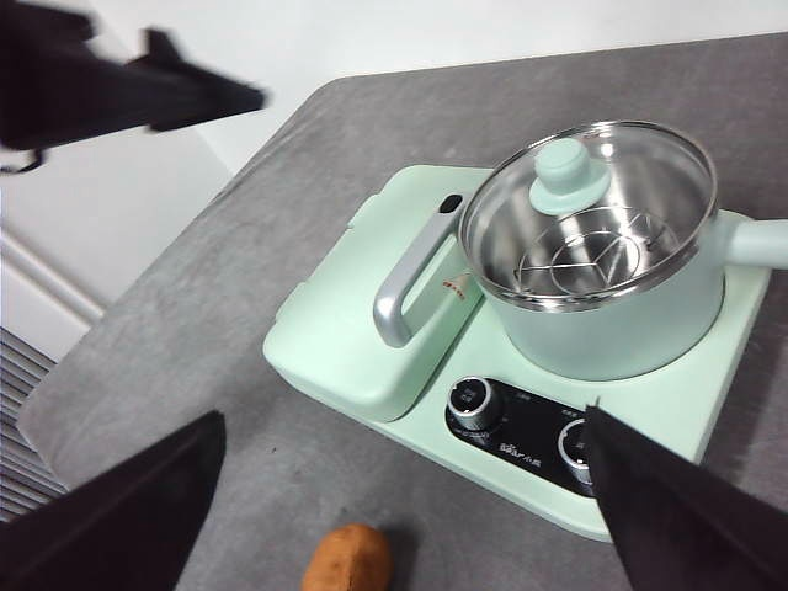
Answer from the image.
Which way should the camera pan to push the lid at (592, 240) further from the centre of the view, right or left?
Left.
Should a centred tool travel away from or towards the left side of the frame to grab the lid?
Away from.
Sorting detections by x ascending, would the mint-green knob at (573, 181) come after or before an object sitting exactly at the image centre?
After.
